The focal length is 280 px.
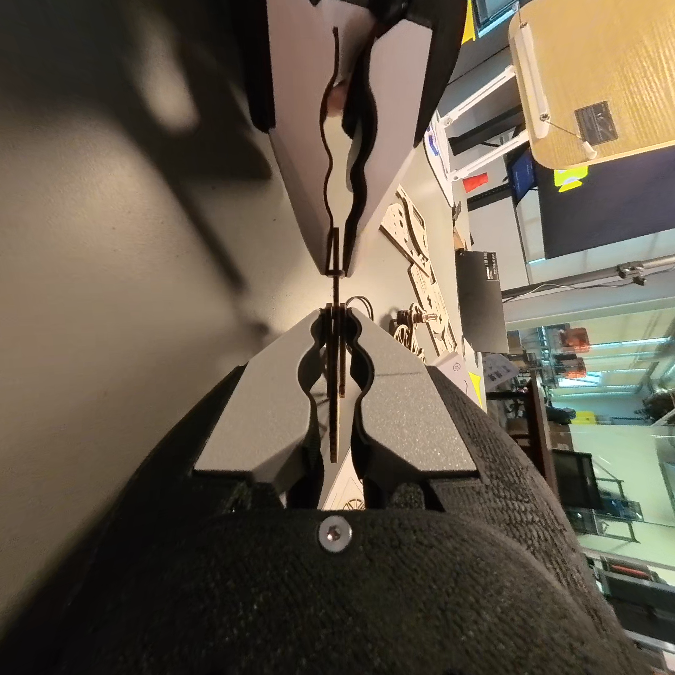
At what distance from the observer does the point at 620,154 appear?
40.4 centimetres

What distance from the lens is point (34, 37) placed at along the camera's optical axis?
8.8cm

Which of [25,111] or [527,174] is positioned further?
[527,174]

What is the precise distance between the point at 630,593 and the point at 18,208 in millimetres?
2271

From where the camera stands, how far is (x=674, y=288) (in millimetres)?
3846

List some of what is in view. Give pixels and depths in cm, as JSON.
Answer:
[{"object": "black box", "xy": [478, 292], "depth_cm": 61.9}]

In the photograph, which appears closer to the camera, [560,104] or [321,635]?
[321,635]

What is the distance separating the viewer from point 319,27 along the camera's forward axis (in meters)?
0.104

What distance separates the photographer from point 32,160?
8.3 cm

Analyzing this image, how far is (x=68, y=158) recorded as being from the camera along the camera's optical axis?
0.294 ft

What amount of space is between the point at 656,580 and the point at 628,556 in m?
0.354

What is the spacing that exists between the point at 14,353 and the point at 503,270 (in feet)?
17.054

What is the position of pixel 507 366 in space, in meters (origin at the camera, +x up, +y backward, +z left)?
(-0.232, -2.239, -1.341)

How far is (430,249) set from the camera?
0.414 metres

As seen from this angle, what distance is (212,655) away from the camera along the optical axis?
0.038 metres

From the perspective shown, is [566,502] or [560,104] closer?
[560,104]

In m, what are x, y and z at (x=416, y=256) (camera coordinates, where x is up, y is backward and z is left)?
(0.097, -0.341, -0.095)

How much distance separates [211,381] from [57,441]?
0.047 m
